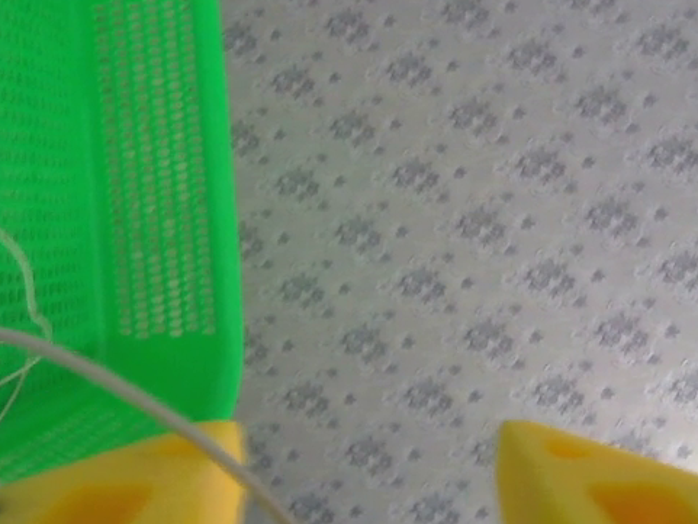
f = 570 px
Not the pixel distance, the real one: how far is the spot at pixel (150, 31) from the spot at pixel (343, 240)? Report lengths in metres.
Approx. 0.289 m.
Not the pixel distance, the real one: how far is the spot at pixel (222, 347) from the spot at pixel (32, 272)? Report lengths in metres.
Approx. 0.134 m.
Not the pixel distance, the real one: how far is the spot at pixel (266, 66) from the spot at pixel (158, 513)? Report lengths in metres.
Approx. 0.626 m.
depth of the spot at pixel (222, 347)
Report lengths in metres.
Approx. 0.415 m.
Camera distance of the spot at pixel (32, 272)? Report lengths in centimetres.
Approx. 34.7 cm.
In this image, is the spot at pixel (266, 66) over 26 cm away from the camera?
Yes.
